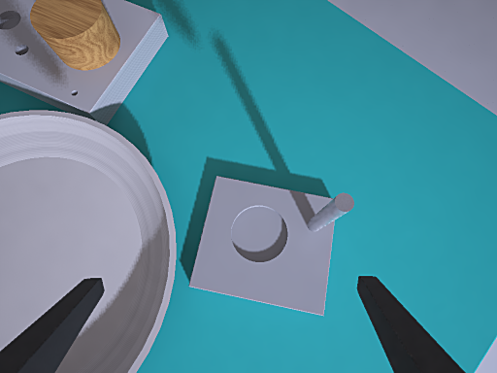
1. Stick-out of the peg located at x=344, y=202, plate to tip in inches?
2.7
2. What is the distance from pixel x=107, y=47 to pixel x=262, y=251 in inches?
7.8
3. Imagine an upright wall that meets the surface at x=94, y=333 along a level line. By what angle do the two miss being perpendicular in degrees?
0
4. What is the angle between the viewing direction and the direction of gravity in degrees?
17
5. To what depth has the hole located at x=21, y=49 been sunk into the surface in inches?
0.3
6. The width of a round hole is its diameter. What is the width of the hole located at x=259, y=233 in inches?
1.6
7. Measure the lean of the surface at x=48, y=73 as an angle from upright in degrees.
90
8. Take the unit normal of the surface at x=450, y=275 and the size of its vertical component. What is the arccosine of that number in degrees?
0
